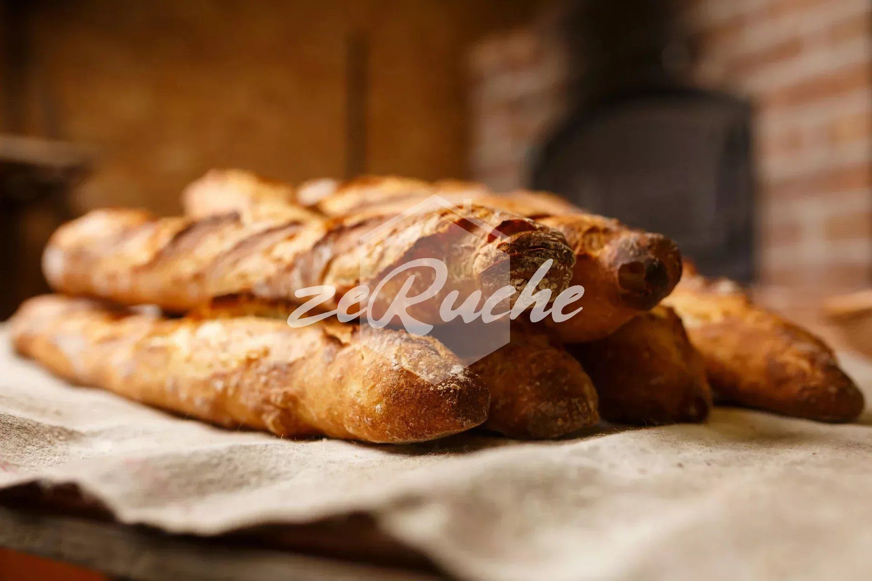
How far off is the stack of bread loaves @ 366,383 from the baguette @ 295,254, in centimetres? Return JSON.
Answer:
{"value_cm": 10}
Distance between point 295,337 and point 789,343 please
Report lengths in centimetres. Return JSON.
Answer:
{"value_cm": 30}
Does the camera see point 789,343 from a shorter distance than point 59,498? Return JSON.
Answer:
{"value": false}
How far back from the lens is the stack of bread loaves, in centimetres? Return JSON.
Answer:
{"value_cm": 53}
Let me know the depth of the baguette @ 295,254. Report lengths in centimetres. Return JSON.
Answer:
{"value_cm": 57}
Can you tell how far point 266,238 is from the camera, in centimetres? Return JSON.
Answer:
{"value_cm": 59}
